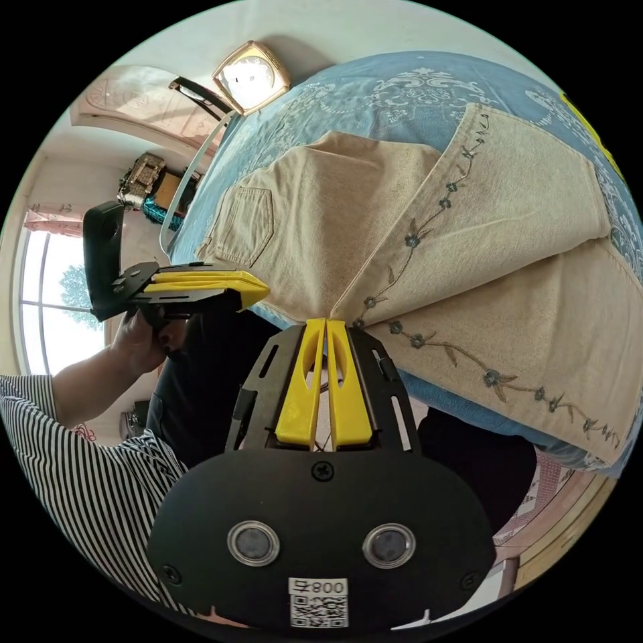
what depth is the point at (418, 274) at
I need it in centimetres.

roughly 14.6 cm

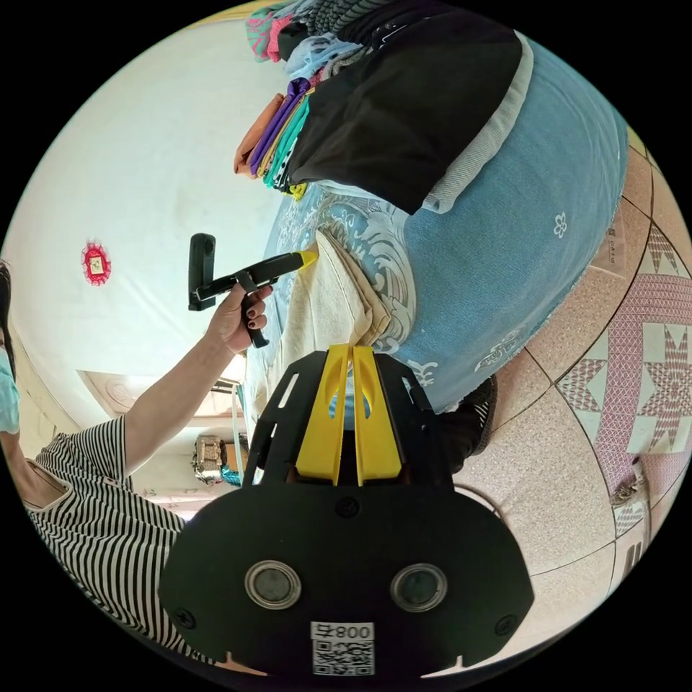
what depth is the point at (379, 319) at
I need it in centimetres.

roughly 19.1 cm

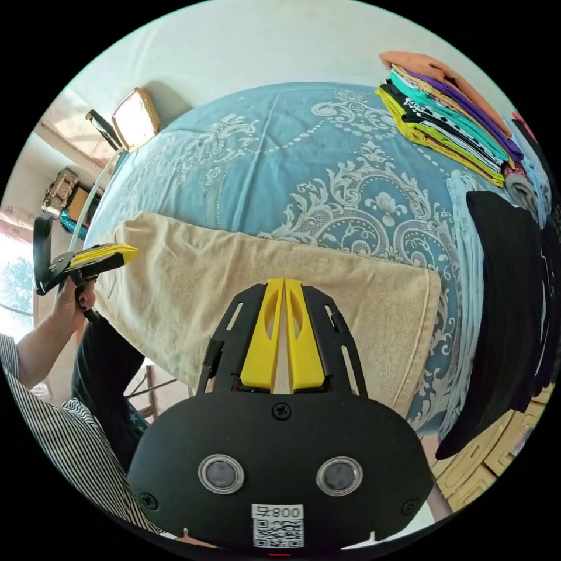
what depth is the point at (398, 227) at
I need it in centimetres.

roughly 17.5 cm

